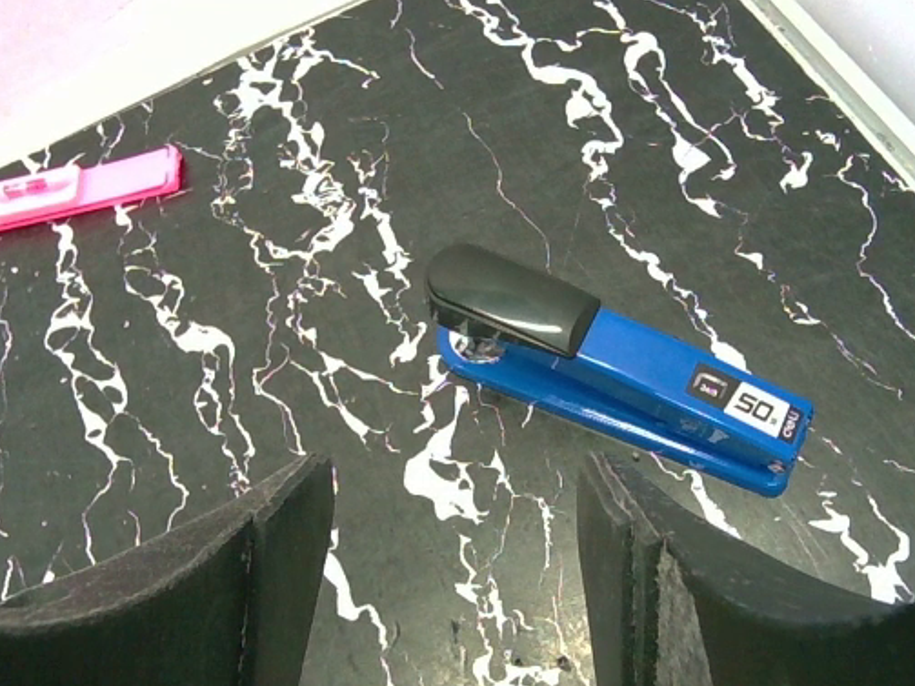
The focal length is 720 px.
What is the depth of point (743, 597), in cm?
7.0
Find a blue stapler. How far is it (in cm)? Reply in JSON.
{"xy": [610, 373], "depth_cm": 24.8}
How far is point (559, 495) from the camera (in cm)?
27.9
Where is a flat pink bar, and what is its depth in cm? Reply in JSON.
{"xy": [46, 199], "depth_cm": 37.9}
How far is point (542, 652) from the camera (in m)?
0.257
